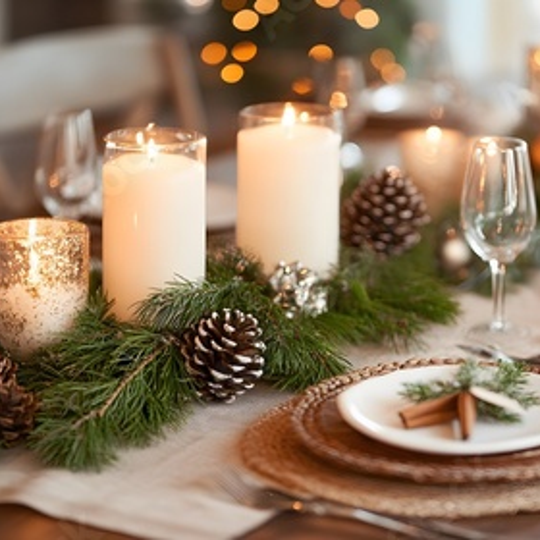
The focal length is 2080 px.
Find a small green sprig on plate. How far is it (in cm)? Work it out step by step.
Pixel: (485, 380)
Edges: (404, 386), (539, 396)
Size in pixels = √((539 - 404)² + (396 - 386)²) = 135 px
Physical size ≈ 11.3 cm
Distance from the camera = focal length × physical size / size in pixels = 2080 × 11.3 / 135 = 174.1 cm
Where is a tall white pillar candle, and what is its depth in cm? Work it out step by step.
Pixel: (151, 213)
Edges: (132, 319), (162, 128)
Size in pixels = √((162 - 132)² + (319 - 128)²) = 193 px
Physical size ≈ 17.2 cm
Distance from the camera = focal length × physical size / size in pixels = 2080 × 17.2 / 193 = 185.4 cm
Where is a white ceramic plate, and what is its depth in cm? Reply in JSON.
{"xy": [486, 434], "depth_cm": 165.6}
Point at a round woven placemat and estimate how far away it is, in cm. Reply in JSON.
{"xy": [456, 498], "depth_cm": 159.9}
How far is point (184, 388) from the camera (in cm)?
181.0
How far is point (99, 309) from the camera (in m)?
1.841
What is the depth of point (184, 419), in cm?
177.9
